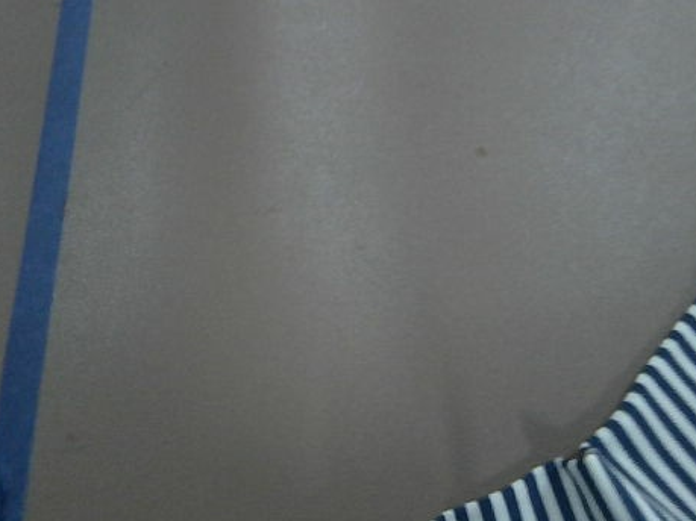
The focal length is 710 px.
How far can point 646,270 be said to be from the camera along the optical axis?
0.191 m

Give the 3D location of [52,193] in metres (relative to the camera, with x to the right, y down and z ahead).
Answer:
(-0.081, -0.019, 0.198)

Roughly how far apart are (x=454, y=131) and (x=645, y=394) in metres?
0.089

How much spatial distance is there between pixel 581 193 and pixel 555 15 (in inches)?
2.42

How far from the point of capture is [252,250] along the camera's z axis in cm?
19.2

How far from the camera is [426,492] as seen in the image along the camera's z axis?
17.3cm

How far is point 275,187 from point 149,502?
3.41 inches

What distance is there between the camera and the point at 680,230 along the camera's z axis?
0.194 meters

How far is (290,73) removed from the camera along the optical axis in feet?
0.690

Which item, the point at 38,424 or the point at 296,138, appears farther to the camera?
the point at 296,138

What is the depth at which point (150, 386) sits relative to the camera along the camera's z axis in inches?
7.11

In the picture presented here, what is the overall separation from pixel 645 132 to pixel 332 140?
93 mm

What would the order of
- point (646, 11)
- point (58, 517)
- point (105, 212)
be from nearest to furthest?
point (58, 517), point (105, 212), point (646, 11)

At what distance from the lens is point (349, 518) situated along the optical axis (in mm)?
171

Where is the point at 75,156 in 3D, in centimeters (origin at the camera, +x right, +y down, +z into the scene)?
(-7.7, -2.9, 20.1)

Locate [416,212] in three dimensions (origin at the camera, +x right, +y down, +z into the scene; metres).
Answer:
(0.019, -0.013, 0.196)

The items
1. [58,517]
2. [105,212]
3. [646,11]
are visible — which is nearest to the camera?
[58,517]

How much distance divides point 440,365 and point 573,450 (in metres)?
0.039

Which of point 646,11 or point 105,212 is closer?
point 105,212

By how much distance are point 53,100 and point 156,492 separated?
11.5cm

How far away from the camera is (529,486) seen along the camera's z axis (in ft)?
0.562

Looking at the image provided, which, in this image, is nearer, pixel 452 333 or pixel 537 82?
pixel 452 333

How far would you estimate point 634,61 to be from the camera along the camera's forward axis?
0.697 feet
